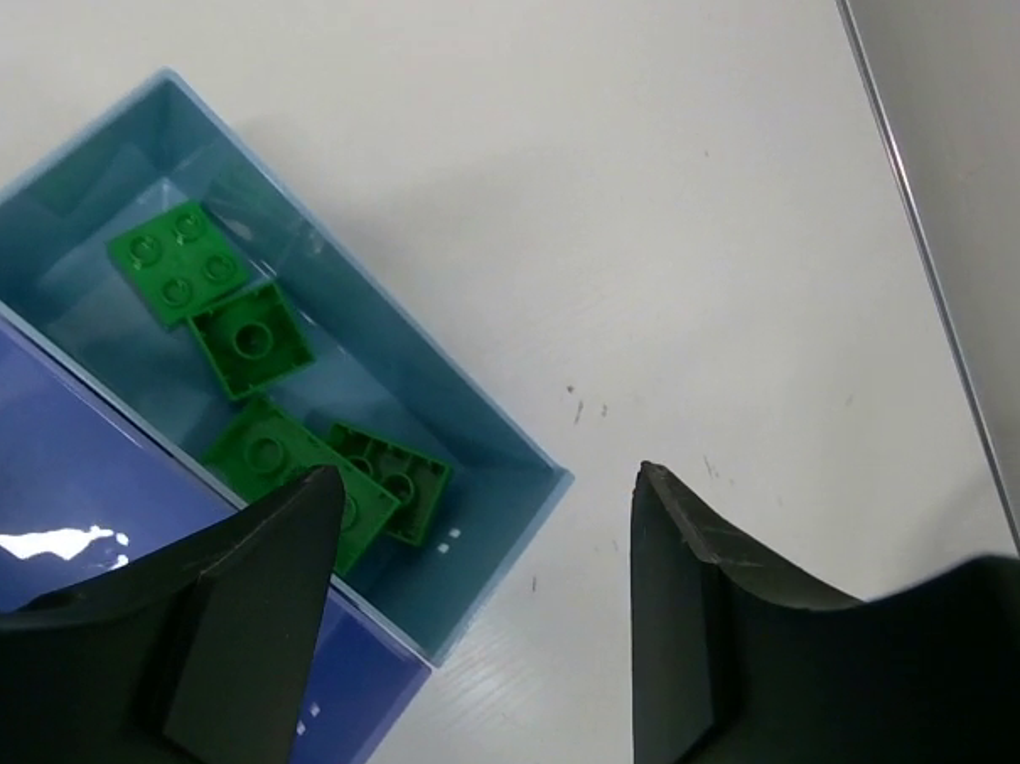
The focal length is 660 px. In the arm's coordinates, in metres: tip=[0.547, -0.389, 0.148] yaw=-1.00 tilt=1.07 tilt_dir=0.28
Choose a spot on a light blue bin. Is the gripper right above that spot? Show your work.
Light blue bin: pixel (31, 252)
Going straight down, the gripper lands at: (351, 484)
Offset right in the image ≈ -0.097 m
Offset up in the image ≈ 0.066 m
Image right, in the arm's axes = (cos(yaw), sin(yaw)) = (cos(-1.00), sin(-1.00)) = (0.540, -0.841)
Image up, in the arm's axes = (-sin(yaw), cos(yaw)) = (0.841, 0.540)
Move = offset right × image right + offset up × image up = -0.097 × (0.540, -0.841) + 0.066 × (0.841, 0.540) = (0.003, 0.117) m
Target = tip + move = (0.547, -0.389) + (0.003, 0.117) = (0.550, -0.272) m
Length of the move = √(0.003² + 0.117²) = 0.117 m
Lined up (within 0.02 m)? 0.117 ≥ 0.02, so no
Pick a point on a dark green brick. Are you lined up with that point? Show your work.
Dark green brick: pixel (176, 260)
Going straight down, the gripper lands at: (351, 484)
Offset right in the image ≈ -0.059 m
Offset up in the image ≈ 0.071 m
Image right, in the arm's axes = (cos(yaw), sin(yaw)) = (cos(-1.00), sin(-1.00)) = (0.540, -0.841)
Image up, in the arm's axes = (-sin(yaw), cos(yaw)) = (0.841, 0.540)
Move = offset right × image right + offset up × image up = -0.059 × (0.540, -0.841) + 0.071 × (0.841, 0.540) = (0.028, 0.088) m
Target = tip + move = (0.547, -0.389) + (0.028, 0.088) = (0.575, -0.301) m
Length of the move = √(0.028² + 0.088²) = 0.092 m
Lined up (within 0.02 m)? 0.092 ≥ 0.02, so no
